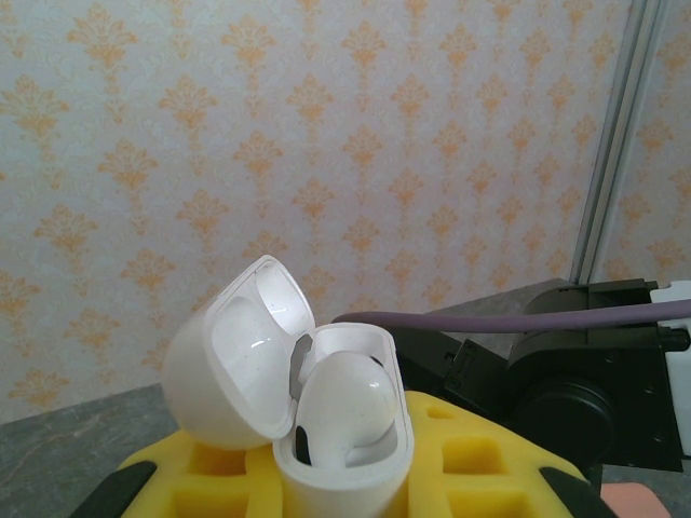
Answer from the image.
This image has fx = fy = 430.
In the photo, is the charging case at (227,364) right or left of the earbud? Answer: left
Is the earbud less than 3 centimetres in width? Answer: Yep
